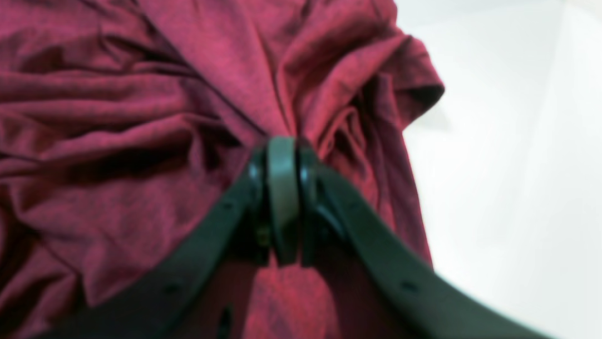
Camera-wise, point <431, 39> or point <97, 54>, which is closer?
Answer: point <97, 54>
depth of point <523, 46>
(Unit: centimetres)
Answer: 26.4 cm
From this vantage point, how far off is point <432, 0> in centimetres?
Answer: 25.3 cm
Tell me how far into the scene the t-shirt seen at <103, 121> sits, measured from the camera. (Unit: centimetres)
Answer: 15.1 cm
When you look at this photo, can you tell me which of the two, point <548, 238> or point <10, 57>, is positioned farther away from the camera that took it?
Answer: point <548, 238>
What's the depth of point <581, 156> in this frame in centimetres?
Answer: 24.1 cm
Tell me the distance between the t-shirt seen at <103, 121> and point <97, 54>. (Unit: centimetres)
Answer: 4.4 cm
Say how far point <10, 57> is from point <581, 156>. (Unit: centimetres)
Answer: 38.0 cm
